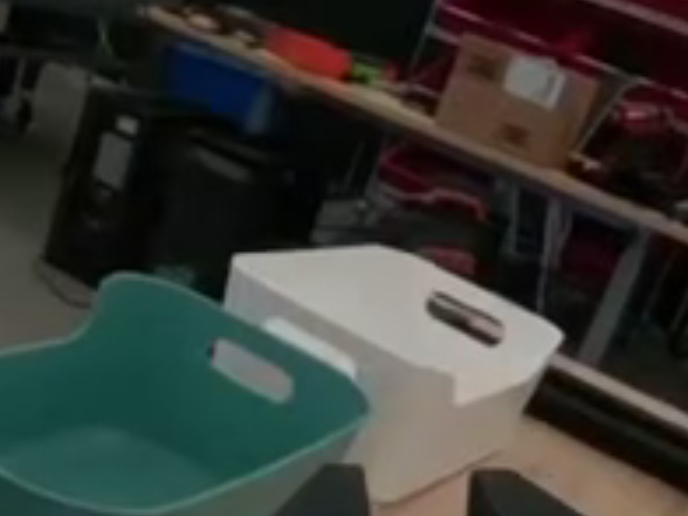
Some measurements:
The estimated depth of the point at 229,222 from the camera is 9.9 feet.
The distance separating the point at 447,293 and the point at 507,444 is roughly 0.4 feet.
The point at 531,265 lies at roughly 10.6 feet from the camera.
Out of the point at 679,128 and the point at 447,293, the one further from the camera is the point at 679,128.
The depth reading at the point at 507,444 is 2.3 feet.
